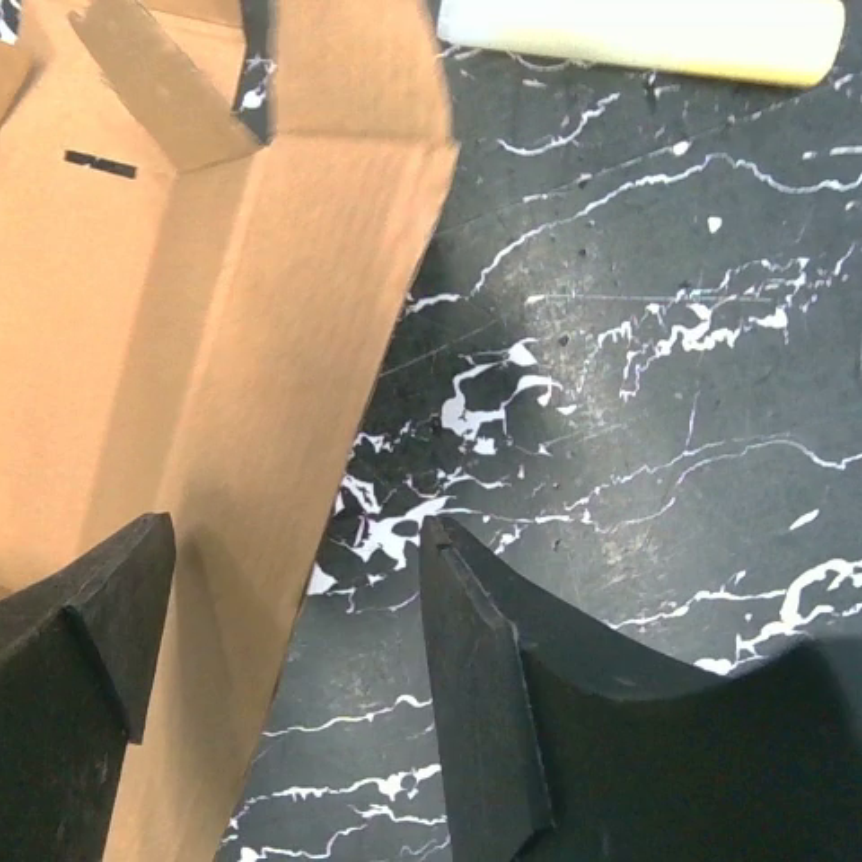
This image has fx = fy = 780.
**Question:** If a tool sits on the right side of the white cylinder at (746,40) in the camera's view and pushes it sideways, will the white cylinder at (746,40) move away from the gripper?
(A) no
(B) yes
**Answer:** A

**Question:** Which direction, right or left, in the camera's frame, would you tell someone to slide the white cylinder at (746,40) so it sits level with the gripper side to side?
(A) left
(B) right
**Answer:** A

